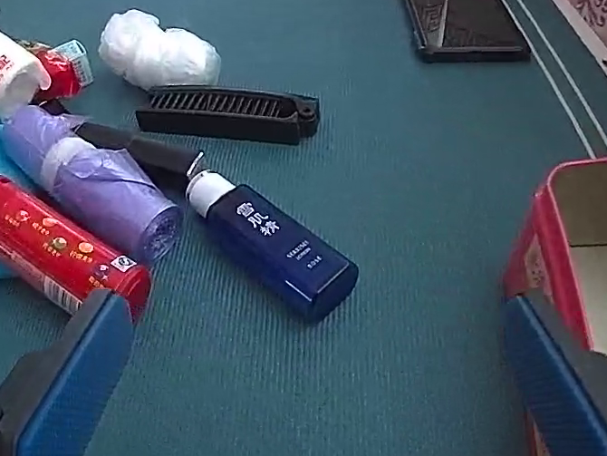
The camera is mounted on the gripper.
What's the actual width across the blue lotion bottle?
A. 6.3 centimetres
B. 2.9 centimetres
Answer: B. 2.9 centimetres
